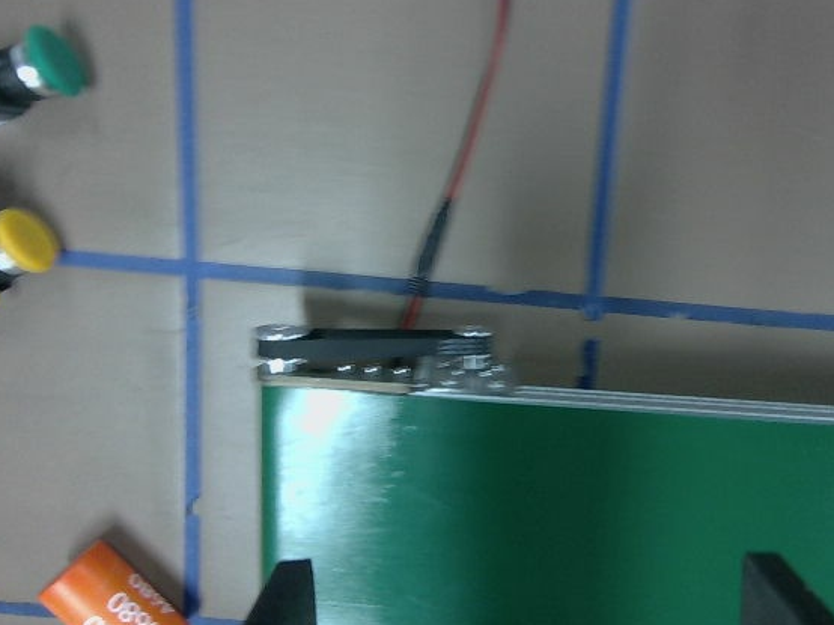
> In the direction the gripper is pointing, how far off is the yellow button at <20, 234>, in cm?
23.0 cm
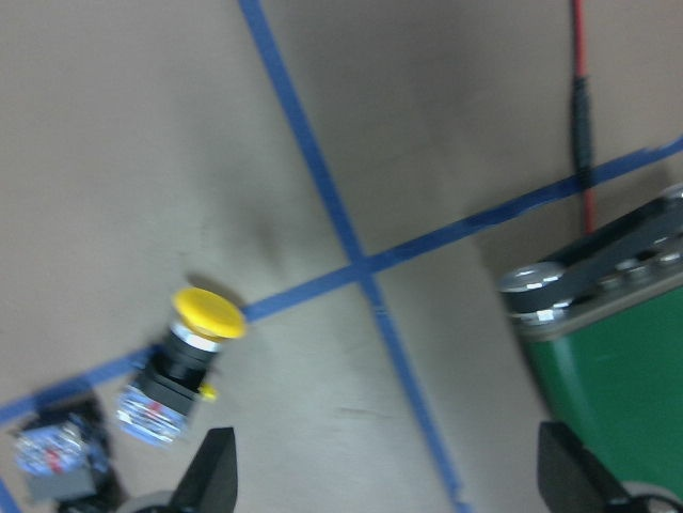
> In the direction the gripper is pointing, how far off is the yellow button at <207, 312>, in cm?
9.2 cm
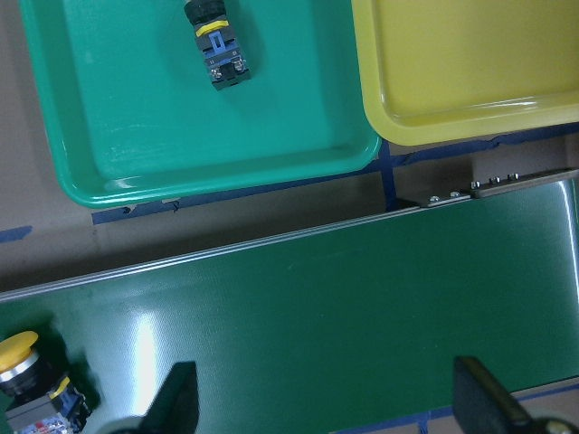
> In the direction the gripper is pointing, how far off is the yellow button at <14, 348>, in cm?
10.8 cm
